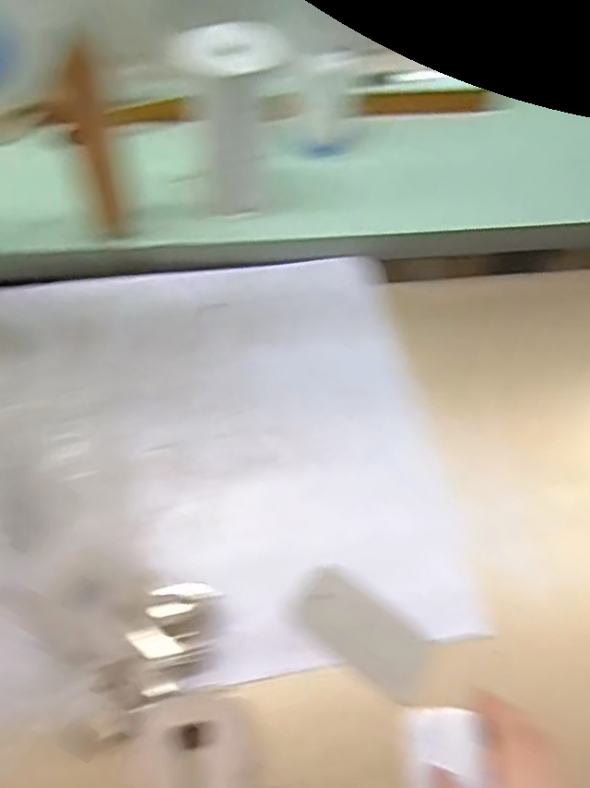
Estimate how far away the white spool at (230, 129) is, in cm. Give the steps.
Edges: (198, 27), (252, 211)
Real span ≈ 18.6 cm
Span in pixels = √((252 − 198)² + (211 − 27)²) = 192 px
Focal length ≈ 610 px
Distance = focal length × real span / span in pixels = 610 × 18.6 / 192 = 59.1 cm
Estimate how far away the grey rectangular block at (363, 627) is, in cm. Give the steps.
Edges: (304, 586), (421, 676)
Real span ≈ 11.0 cm
Span in pixels = √((421 − 304)² + (676 − 586)²) = 148 px
Distance = focal length × real span / span in pixels = 610 × 11.0 / 148 = 45.3 cm
